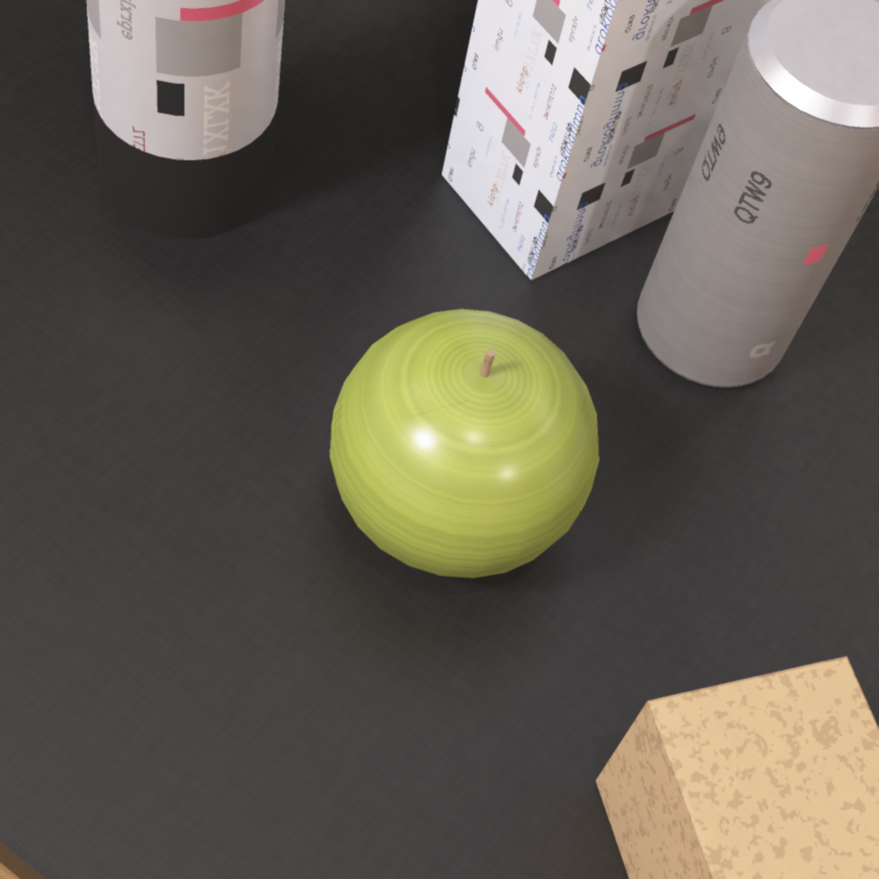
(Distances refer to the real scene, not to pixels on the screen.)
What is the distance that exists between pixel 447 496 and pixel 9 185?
0.212m

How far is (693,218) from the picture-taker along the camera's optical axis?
476 mm

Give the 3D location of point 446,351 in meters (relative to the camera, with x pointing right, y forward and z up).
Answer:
(0.002, 0.431, 0.025)

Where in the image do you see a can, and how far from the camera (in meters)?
(769, 193), 0.444 meters

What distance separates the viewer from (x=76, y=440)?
48.2 centimetres

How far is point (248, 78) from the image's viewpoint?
47.7 centimetres

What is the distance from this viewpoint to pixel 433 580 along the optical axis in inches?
18.63

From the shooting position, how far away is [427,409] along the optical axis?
42.2 centimetres

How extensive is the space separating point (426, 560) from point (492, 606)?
0.041 metres

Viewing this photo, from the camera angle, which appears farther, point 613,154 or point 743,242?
point 613,154

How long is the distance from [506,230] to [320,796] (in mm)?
210

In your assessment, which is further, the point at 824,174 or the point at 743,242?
the point at 743,242

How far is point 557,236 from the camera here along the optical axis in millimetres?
526

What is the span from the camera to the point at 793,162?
1.416 feet

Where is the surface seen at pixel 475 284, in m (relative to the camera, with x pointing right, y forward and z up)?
(0.012, 0.536, 0.054)

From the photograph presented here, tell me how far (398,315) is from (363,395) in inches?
3.76

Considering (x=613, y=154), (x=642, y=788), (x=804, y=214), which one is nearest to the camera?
(x=642, y=788)

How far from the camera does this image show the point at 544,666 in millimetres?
463
